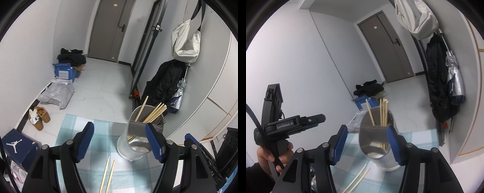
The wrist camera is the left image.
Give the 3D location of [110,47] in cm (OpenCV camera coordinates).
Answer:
(-22.5, -140.0, 209.6)

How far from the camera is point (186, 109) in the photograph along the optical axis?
1.399 ft

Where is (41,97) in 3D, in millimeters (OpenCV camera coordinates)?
(-776, -37, 677)

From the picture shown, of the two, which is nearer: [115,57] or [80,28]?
[80,28]

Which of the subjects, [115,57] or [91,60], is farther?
[115,57]

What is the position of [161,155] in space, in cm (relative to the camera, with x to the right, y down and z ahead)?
(3.8, 4.8, 6.4)

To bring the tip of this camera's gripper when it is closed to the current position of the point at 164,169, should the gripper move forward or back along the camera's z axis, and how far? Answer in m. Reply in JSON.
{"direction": "back", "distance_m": 0.084}

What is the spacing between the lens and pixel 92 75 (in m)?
1.502

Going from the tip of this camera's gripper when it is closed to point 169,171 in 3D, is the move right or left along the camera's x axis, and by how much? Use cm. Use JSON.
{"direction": "right", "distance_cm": 3.6}

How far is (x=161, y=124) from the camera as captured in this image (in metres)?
0.243

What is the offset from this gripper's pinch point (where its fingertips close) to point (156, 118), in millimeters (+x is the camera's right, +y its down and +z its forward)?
(114, 16, 125)

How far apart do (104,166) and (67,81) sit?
3.644 ft

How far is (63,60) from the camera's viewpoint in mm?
934

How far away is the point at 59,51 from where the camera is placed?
96.0 centimetres

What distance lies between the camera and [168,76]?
1.487 feet

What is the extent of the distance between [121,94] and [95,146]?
3.449 ft

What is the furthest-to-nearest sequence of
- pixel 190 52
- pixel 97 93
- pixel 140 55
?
pixel 140 55
pixel 97 93
pixel 190 52

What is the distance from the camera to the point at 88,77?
4.689 feet

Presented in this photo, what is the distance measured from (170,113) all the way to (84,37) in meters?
2.284

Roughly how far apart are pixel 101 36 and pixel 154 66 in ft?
5.900

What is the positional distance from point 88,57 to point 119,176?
8.619 ft

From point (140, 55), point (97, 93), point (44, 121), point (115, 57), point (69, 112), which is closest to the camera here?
point (44, 121)

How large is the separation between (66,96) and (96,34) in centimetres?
193.1

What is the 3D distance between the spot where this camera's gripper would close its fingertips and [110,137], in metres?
0.230

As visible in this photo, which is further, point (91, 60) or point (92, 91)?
point (91, 60)

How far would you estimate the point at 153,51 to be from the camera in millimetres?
965

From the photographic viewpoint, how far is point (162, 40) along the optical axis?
2.460 feet
